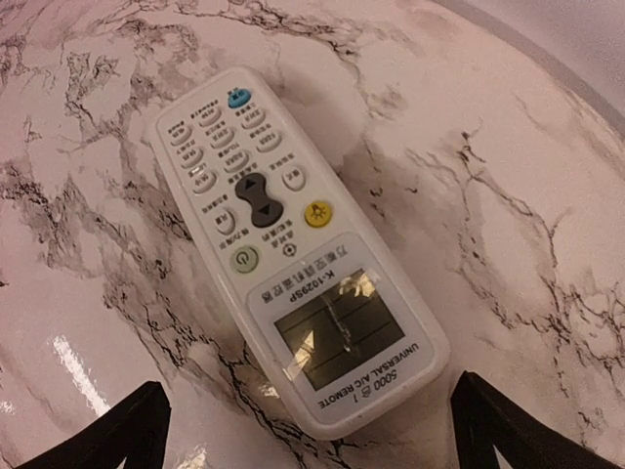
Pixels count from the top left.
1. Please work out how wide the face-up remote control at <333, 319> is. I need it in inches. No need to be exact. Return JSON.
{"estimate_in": 2}
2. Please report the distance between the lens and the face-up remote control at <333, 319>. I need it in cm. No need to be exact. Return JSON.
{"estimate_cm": 9}
